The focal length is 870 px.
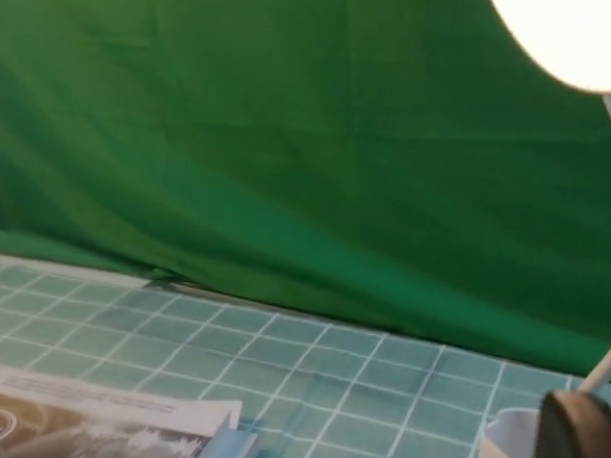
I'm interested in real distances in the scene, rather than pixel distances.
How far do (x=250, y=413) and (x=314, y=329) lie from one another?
0.425 ft

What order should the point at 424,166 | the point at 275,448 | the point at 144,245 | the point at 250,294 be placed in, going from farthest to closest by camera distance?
1. the point at 144,245
2. the point at 250,294
3. the point at 424,166
4. the point at 275,448

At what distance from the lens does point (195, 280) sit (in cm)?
79.3

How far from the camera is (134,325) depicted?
723 mm

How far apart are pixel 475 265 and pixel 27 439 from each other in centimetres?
35.4

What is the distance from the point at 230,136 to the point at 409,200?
167 mm

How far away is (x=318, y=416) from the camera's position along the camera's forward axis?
601 mm

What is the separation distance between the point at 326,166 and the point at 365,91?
0.072 m

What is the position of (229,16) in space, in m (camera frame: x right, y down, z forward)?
(-0.062, -0.172, 0.705)

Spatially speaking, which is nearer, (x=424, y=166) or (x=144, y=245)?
(x=424, y=166)

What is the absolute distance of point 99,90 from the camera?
0.792 meters

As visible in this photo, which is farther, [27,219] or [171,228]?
[27,219]

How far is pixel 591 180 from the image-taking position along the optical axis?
62.4 cm

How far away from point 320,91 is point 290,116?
3.5cm

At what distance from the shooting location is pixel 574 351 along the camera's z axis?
66.1cm

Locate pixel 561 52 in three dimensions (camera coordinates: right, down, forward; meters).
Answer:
(0.101, -0.070, 0.347)

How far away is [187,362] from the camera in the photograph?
0.668 metres

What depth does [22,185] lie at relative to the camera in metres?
0.862

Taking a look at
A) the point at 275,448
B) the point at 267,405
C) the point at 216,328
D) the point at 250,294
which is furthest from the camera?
the point at 250,294

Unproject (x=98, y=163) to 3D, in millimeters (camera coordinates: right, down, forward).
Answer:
(-192, -61, 808)

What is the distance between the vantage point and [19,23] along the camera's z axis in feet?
2.658

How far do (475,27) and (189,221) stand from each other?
0.304 meters

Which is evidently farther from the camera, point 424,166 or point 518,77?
point 424,166
